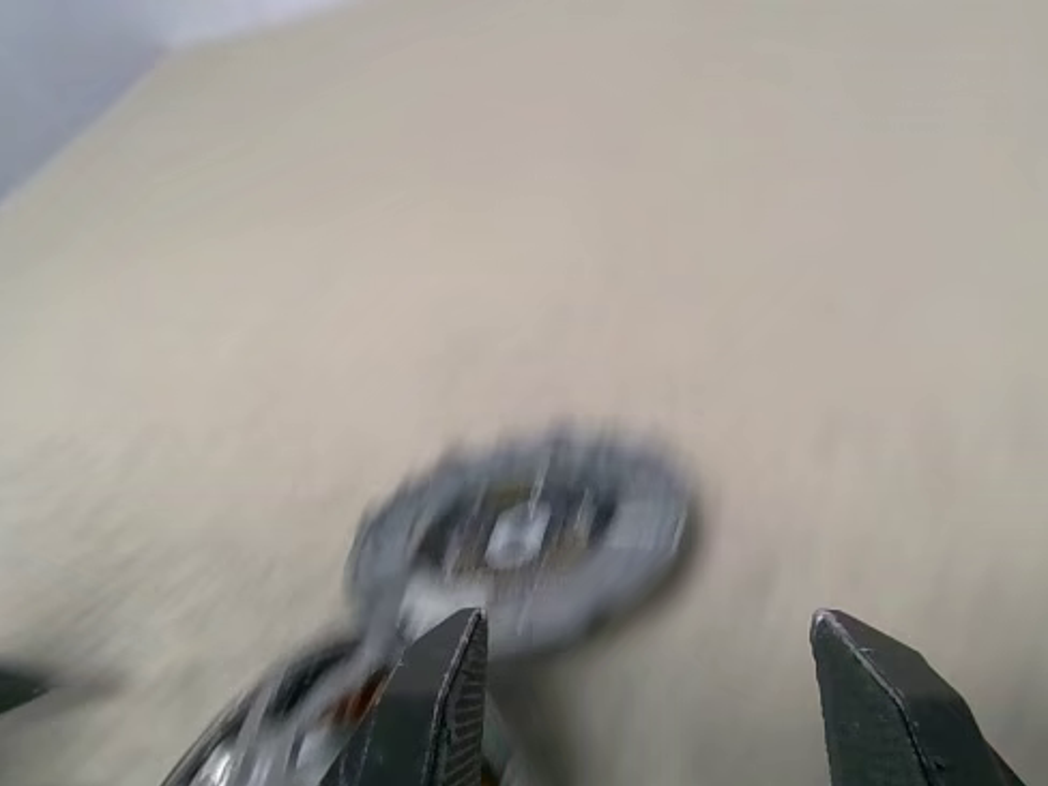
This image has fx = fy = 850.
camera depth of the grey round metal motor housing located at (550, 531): 21.0 cm
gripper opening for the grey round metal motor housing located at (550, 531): 8.6 cm
